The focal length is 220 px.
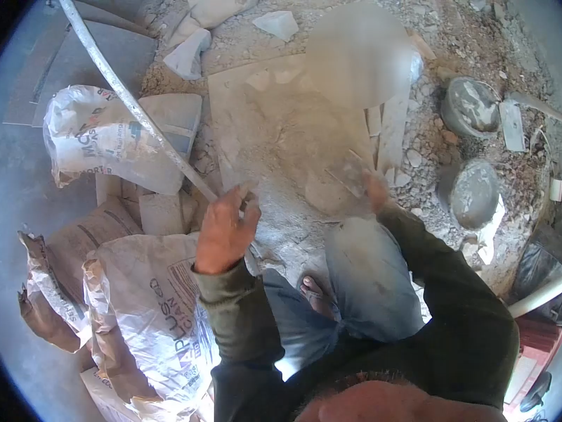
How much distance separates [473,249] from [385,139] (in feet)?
1.90

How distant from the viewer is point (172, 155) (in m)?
0.55

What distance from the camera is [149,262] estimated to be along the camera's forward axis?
32.0 centimetres

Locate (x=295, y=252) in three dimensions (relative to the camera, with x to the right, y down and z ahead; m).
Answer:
(0.047, 0.142, 0.731)

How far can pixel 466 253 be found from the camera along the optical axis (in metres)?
0.61

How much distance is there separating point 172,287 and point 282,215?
1.456 ft

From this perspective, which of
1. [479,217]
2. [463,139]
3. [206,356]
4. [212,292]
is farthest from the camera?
[463,139]

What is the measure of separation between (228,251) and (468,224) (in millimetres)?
711

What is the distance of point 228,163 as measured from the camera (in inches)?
27.51

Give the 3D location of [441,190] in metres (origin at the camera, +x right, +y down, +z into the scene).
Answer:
(0.565, -0.069, 0.606)

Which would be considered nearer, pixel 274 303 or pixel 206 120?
pixel 274 303

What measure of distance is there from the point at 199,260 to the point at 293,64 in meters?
0.69

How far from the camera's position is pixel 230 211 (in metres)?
0.26

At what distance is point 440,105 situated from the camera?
57.3 cm

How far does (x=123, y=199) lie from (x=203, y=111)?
48.8 centimetres

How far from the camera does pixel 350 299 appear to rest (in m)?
0.40

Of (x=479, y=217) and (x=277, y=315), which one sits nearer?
(x=277, y=315)

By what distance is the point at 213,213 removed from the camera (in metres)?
0.26

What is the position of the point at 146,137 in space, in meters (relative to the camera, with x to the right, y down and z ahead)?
(-0.397, -0.209, 0.514)

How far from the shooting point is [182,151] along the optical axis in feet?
1.95

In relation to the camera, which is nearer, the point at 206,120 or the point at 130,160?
the point at 130,160

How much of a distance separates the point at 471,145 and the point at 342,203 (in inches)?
23.86

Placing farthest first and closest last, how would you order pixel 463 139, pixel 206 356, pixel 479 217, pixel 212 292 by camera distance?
1. pixel 463 139
2. pixel 479 217
3. pixel 206 356
4. pixel 212 292
